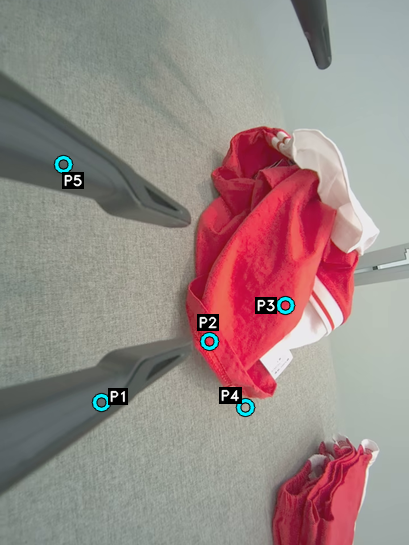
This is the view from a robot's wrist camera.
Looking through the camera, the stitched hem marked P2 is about 19.3cm away.
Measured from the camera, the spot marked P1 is 7.0cm away.
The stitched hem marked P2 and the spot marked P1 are 12.7cm apart.
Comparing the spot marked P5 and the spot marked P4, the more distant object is the spot marked P4.
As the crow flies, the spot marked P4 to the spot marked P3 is 11.1cm.
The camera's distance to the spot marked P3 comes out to 20.6cm.
